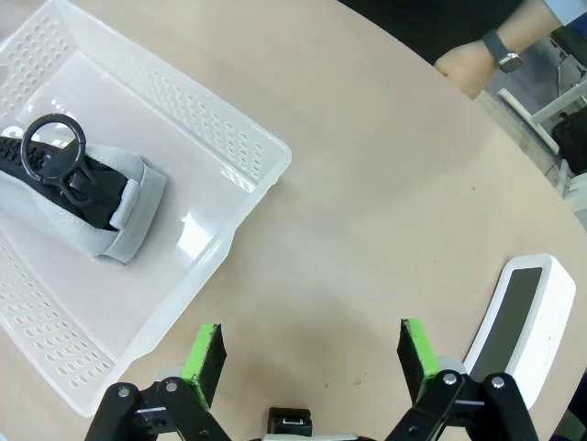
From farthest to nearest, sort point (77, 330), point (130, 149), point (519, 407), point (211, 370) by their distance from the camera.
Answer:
point (130, 149)
point (77, 330)
point (211, 370)
point (519, 407)

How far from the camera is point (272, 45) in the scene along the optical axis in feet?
0.913

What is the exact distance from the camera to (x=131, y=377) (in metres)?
0.230

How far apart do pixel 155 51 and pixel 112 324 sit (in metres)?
0.256

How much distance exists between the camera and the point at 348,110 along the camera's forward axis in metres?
0.264

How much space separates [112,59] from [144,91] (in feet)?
0.148

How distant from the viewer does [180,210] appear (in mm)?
248

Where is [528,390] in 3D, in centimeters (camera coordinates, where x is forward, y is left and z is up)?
(19.7, -19.4, -12.8)

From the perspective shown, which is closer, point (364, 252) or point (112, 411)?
point (112, 411)

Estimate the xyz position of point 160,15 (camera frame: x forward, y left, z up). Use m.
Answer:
(0.291, 0.138, 0.233)

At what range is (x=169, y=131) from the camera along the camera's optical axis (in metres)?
0.263

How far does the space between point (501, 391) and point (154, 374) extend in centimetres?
23.3

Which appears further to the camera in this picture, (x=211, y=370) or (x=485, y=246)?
(x=485, y=246)

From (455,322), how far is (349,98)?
7.96 inches

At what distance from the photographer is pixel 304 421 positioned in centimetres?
20.3

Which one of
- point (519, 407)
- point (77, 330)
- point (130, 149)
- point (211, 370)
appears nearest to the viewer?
point (519, 407)

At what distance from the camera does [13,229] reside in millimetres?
230

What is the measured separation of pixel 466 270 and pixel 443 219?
45 mm

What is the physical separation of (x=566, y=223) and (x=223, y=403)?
1.134 ft

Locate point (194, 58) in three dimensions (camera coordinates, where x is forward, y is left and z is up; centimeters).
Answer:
(27.8, 8.7, 16.2)

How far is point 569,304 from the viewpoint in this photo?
0.688 feet

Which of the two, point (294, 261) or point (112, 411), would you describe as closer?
point (112, 411)

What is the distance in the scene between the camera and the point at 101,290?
0.766ft
